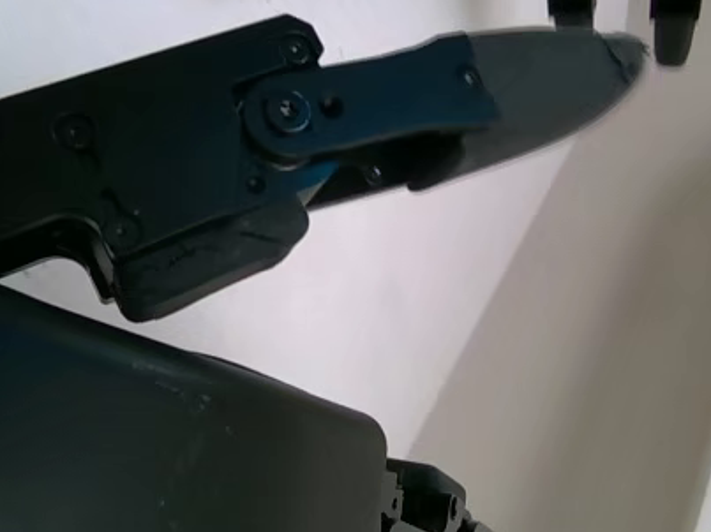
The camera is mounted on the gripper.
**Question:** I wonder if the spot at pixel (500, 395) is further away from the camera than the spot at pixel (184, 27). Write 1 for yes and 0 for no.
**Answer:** 1

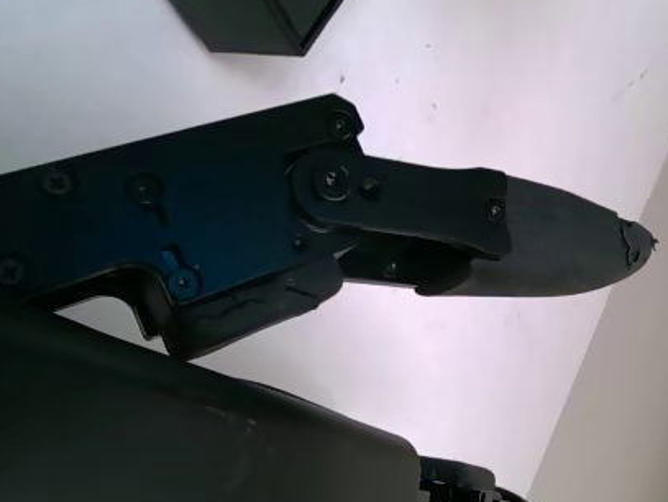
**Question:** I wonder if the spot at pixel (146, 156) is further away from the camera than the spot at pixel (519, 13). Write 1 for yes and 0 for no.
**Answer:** 0

